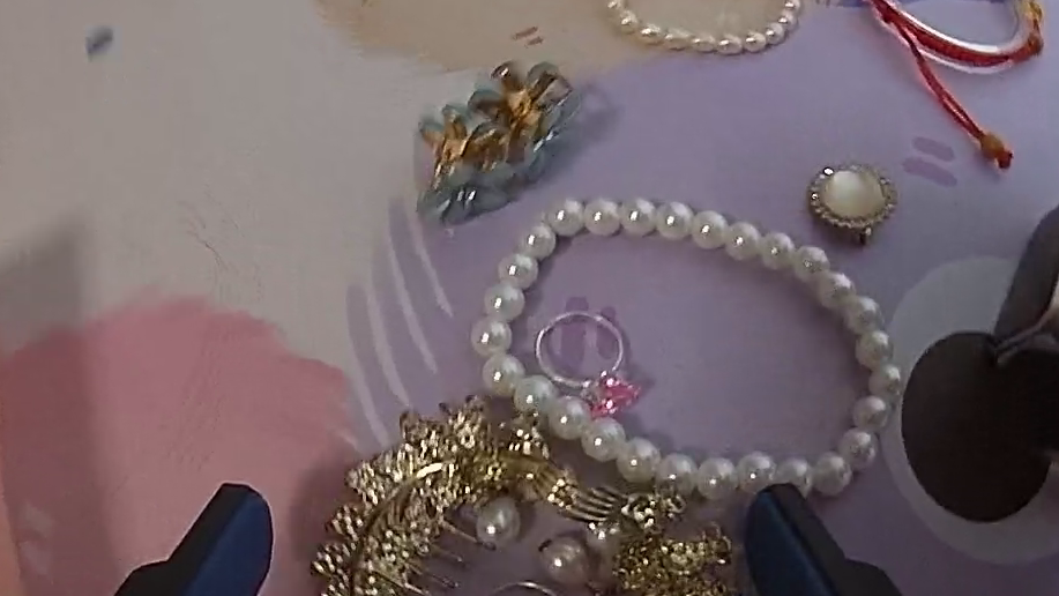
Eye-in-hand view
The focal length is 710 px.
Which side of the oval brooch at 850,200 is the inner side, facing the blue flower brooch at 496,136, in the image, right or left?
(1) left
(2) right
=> 1
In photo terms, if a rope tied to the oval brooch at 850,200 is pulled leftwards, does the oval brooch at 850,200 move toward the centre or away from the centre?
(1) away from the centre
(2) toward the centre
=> 2
